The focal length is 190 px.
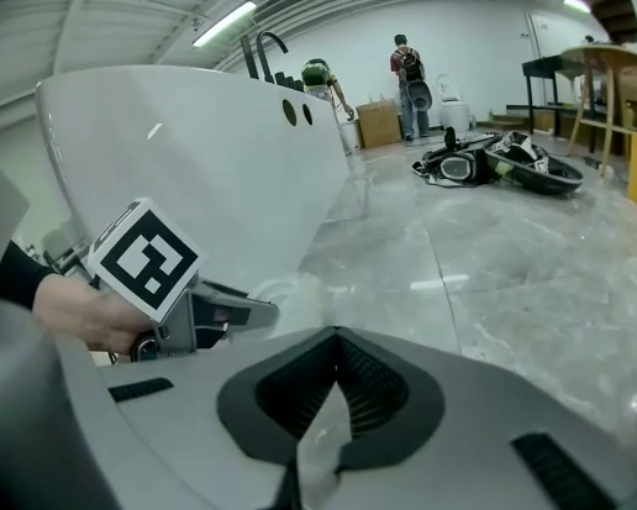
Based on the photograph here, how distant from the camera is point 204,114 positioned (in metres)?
0.289

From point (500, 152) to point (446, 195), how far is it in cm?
29.3

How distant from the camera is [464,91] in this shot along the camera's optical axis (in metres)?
1.618

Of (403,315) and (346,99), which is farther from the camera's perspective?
(346,99)

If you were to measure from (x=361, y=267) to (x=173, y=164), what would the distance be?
0.457 metres

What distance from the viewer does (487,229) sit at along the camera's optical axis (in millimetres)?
398

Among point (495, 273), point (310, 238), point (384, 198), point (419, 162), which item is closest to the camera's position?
point (495, 273)

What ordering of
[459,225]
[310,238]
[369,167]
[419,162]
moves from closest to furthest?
[459,225]
[310,238]
[419,162]
[369,167]

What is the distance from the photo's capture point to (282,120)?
534mm

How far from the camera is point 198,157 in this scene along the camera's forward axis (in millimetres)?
292

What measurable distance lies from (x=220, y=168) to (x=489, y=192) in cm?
87.6

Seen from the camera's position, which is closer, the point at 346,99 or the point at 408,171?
the point at 408,171

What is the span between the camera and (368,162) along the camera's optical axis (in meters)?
1.455

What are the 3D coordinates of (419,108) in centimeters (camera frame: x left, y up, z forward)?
(-122.3, 180.7, 170.0)

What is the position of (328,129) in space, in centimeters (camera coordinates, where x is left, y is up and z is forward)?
(-5.1, 74.6, 96.4)

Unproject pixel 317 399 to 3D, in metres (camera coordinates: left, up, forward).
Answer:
(0.002, -0.082, 0.094)

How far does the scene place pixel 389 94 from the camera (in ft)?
6.438

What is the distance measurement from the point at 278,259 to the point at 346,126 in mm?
2570

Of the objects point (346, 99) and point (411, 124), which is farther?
point (346, 99)

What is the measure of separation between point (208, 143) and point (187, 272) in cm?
31.3

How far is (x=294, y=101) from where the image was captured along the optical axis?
1.996 feet

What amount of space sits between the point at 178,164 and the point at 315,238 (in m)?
0.485

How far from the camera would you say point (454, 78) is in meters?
1.560
